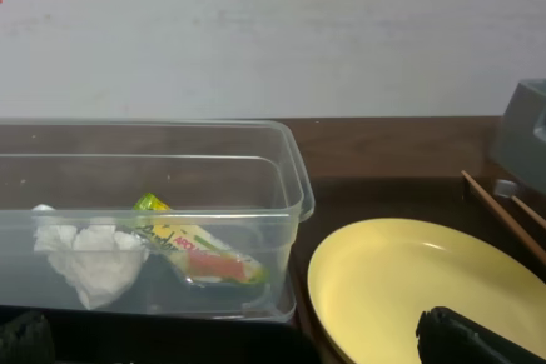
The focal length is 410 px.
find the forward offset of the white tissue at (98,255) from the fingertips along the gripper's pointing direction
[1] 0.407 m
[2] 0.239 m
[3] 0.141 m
[3]
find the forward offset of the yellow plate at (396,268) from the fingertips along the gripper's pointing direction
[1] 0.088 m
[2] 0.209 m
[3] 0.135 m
[2]
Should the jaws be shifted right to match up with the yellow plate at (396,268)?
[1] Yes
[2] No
[1]
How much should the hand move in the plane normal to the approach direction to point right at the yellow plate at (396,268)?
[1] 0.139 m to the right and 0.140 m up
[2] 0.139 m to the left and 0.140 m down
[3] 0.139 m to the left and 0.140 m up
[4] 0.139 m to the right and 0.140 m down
[4]
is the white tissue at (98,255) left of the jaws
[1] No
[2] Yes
[2]
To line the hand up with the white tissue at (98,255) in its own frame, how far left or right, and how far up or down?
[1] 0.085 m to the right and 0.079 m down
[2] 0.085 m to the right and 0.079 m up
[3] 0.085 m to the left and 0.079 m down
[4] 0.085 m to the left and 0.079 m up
[3]
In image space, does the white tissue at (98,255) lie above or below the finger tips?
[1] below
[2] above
[2]
